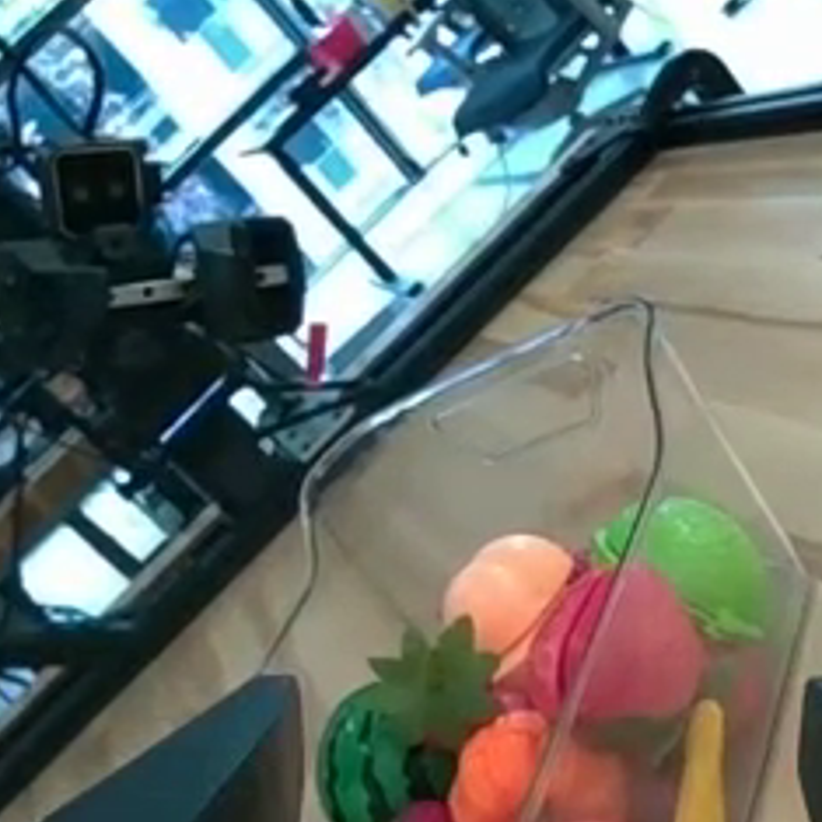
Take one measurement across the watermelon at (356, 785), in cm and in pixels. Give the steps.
Actual span ≈ 3.5 cm
Edges: (327, 816), (406, 736)
Span in pixels = √((406 - 327)² + (816 - 736)²) = 112 px
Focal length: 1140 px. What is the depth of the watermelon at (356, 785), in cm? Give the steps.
Depth = focal length × actual span / span in pixels = 1140 × 3.5 / 112 = 35.6 cm
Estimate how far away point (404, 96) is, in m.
3.713
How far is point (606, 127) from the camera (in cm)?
78.9
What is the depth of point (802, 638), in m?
0.354
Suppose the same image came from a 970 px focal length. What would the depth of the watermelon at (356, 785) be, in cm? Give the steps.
Depth = focal length × actual span / span in pixels = 970 × 3.5 / 112 = 30.3 cm
